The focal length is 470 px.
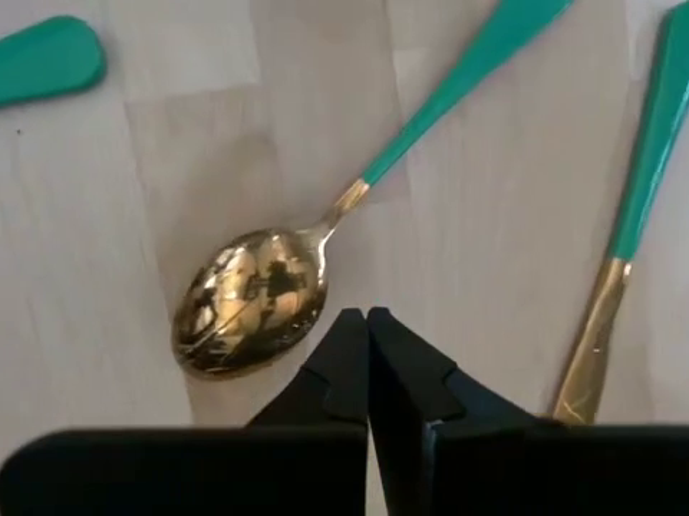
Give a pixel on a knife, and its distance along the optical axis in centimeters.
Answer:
[636, 228], 19.7 centimeters

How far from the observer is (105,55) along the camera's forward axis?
5.93 inches

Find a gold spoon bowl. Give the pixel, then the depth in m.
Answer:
(253, 300), 0.156 m

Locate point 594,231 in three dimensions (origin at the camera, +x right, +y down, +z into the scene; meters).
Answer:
(0.102, -0.011, 0.196)

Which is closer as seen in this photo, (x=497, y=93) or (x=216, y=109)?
(x=216, y=109)

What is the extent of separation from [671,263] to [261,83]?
0.604 ft

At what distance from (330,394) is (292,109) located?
0.125m

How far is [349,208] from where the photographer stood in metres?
0.174

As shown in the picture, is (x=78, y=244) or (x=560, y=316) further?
(x=560, y=316)

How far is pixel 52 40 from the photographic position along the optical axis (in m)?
0.144

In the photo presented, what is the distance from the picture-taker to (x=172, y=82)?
0.156m

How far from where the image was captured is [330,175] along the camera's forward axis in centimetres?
17.1

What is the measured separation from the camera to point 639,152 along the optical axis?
0.195 metres

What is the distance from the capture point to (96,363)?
161mm

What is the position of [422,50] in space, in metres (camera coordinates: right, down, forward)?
(0.029, -0.076, 0.173)

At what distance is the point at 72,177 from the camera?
0.153 m

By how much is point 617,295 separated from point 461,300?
2.74 inches

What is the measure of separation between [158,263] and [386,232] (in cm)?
8.4

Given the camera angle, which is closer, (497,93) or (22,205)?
(22,205)
